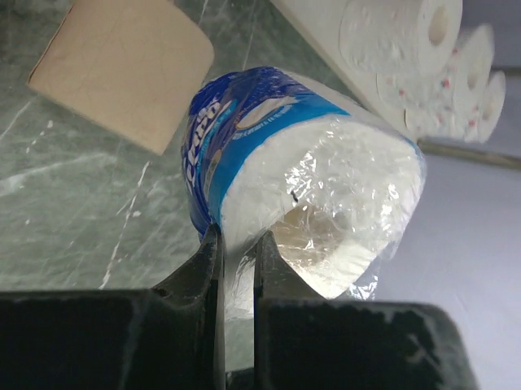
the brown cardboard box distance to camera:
0.233 m
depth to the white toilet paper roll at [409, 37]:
0.346 m
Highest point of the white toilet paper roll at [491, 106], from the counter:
0.181 m
